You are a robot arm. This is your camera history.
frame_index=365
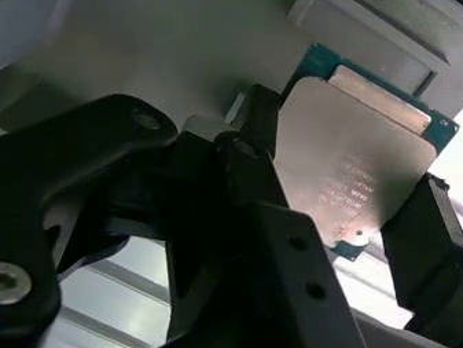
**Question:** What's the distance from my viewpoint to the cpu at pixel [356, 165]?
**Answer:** About 13.9 cm.

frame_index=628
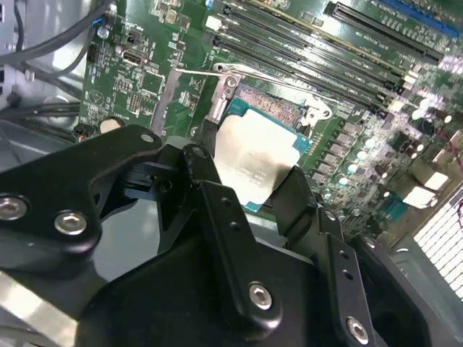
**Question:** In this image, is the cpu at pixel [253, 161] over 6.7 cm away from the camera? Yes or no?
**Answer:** Yes

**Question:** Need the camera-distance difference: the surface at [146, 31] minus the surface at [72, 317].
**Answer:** 15.4 cm.

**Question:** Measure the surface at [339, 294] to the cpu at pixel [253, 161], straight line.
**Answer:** About 7.9 cm apart.

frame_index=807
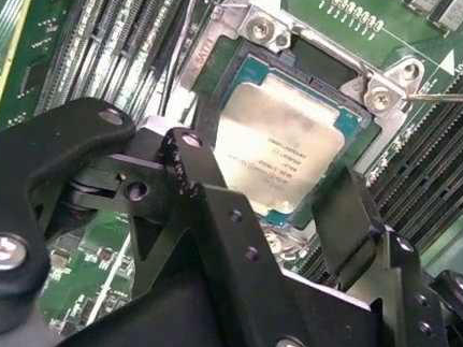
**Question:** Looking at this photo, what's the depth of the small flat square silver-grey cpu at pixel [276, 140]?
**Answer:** The depth is 14.9 cm.

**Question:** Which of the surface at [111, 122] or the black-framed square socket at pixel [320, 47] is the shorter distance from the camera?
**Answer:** The nearer one is the surface at [111, 122].

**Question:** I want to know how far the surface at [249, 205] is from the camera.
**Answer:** The surface at [249, 205] sits about 9.1 cm away.

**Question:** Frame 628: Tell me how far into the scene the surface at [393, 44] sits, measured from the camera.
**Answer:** 20.8 cm, roughly.

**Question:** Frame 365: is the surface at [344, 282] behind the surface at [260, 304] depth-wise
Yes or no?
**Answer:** Yes

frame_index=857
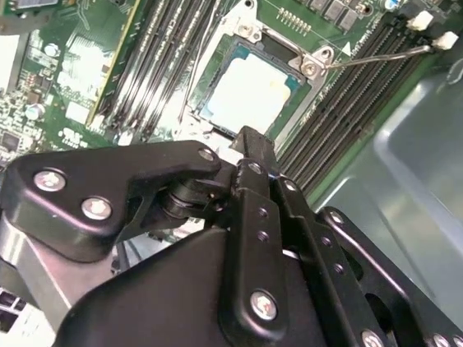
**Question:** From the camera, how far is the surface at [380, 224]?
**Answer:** Around 19.3 cm.

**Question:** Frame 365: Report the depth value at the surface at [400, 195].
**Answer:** About 14.1 cm from the camera.

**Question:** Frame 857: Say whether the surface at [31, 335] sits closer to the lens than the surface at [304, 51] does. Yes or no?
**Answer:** No

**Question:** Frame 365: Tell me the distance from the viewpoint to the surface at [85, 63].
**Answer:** Depth: 21.1 cm.

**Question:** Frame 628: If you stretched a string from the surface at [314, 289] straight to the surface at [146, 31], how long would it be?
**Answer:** Best guess: 20.5 cm.

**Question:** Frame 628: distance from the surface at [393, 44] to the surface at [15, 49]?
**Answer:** ~29.0 cm

